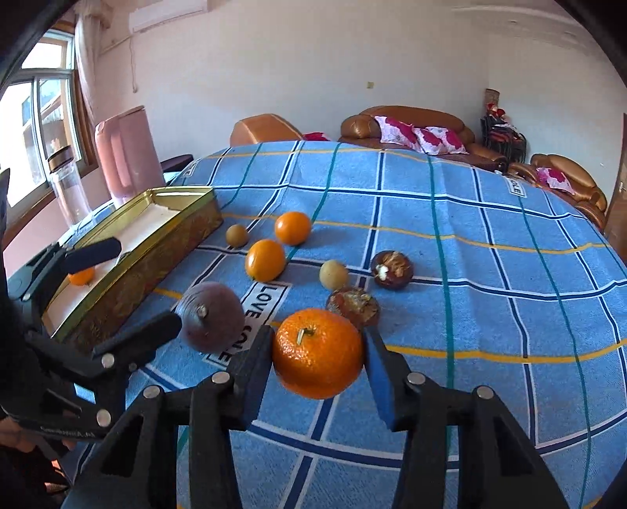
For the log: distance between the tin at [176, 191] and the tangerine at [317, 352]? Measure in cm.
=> 36.4 cm
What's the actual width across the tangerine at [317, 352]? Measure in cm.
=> 4.1 cm
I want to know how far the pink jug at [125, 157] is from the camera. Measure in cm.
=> 31.6 cm
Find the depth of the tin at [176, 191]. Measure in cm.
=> 32.8 cm
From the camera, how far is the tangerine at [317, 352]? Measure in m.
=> 0.095 m
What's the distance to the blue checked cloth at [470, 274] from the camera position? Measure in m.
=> 0.205 m
